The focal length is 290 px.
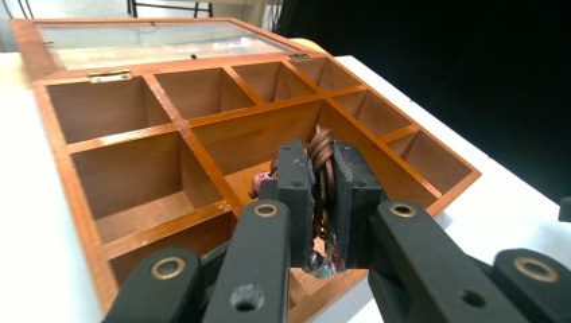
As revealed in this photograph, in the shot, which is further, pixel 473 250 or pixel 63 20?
pixel 63 20

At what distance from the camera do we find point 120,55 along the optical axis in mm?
246

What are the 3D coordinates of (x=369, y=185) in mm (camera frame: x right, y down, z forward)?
(22, 6, 78)

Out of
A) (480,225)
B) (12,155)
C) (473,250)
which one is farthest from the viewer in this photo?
(480,225)

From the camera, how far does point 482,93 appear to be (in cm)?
84.4

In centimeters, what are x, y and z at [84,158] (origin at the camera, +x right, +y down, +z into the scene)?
(-10.5, -0.2, 15.1)

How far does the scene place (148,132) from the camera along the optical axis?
0.169 meters

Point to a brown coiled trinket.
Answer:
[321,150]

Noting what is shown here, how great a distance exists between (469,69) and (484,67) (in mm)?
39

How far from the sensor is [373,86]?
17.19 inches

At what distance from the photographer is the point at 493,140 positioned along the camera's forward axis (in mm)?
857

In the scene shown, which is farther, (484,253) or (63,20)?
(63,20)

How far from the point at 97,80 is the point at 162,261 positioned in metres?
0.183

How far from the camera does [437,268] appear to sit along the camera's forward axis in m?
0.053

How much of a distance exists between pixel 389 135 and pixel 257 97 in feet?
0.362

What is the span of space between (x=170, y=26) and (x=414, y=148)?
1.045ft

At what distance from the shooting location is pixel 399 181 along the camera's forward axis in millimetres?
217

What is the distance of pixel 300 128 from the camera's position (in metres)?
0.257
